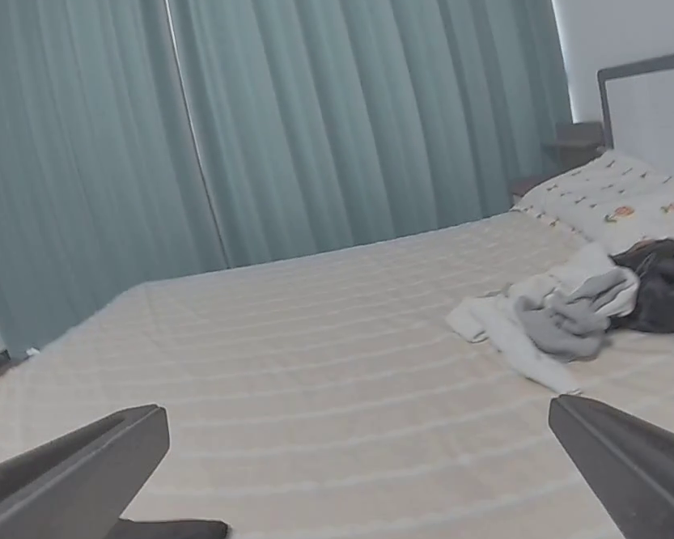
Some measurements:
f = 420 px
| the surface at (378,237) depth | 1.87 meters |
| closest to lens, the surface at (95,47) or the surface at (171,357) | The surface at (171,357) |
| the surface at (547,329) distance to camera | 0.62 meters |
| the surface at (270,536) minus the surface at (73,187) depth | -1.42 meters |
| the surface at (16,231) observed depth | 1.98 meters |
